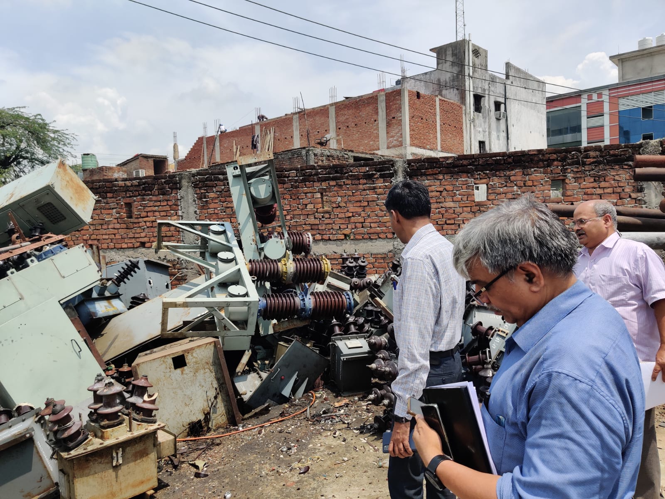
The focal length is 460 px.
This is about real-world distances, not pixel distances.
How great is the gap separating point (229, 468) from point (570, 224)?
565 cm

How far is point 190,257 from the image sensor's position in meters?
5.48

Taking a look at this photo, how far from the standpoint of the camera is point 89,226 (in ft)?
26.8

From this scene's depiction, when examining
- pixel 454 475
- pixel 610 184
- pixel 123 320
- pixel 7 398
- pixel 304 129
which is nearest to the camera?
pixel 454 475

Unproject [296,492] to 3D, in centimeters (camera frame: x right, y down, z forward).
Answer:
(-25, 168, 316)

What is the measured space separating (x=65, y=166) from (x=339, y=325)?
11.6 ft

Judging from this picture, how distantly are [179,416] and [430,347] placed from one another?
2.78 meters

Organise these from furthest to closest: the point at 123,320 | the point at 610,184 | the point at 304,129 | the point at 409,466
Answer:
the point at 304,129, the point at 610,184, the point at 123,320, the point at 409,466

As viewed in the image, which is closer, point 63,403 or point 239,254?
point 63,403

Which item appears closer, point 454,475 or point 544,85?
point 454,475

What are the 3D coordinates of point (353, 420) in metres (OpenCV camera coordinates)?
(0.19, 1.57, 4.20)

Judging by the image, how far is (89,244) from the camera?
24.3 ft

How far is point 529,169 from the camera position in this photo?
691cm

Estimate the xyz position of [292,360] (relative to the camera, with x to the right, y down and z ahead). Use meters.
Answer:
(-0.40, 1.13, 4.65)

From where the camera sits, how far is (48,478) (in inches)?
114

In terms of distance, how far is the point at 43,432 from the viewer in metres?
2.91

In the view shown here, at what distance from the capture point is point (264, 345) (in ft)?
17.3

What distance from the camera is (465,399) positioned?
114 centimetres

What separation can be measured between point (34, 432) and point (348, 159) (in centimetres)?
1244

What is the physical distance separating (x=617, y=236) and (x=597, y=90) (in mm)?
33194

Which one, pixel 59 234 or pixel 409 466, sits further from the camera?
pixel 59 234

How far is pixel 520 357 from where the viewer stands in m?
1.08

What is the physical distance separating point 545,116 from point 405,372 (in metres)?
35.7
